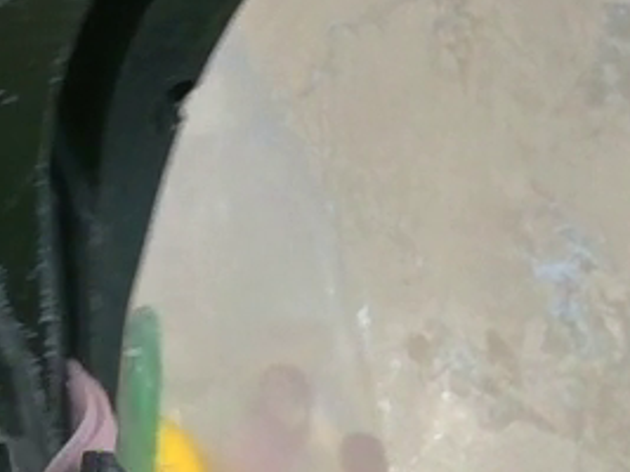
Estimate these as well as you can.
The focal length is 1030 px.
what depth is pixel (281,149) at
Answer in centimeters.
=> I'd estimate 53.4 cm.
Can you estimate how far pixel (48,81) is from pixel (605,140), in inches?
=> It comes to 19.9 in.
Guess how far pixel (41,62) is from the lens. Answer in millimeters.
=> Roughly 109 mm from the viewpoint.
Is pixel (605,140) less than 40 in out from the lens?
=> yes
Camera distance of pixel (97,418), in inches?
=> Looks like 6.5 in.
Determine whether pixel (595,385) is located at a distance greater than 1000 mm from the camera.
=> no
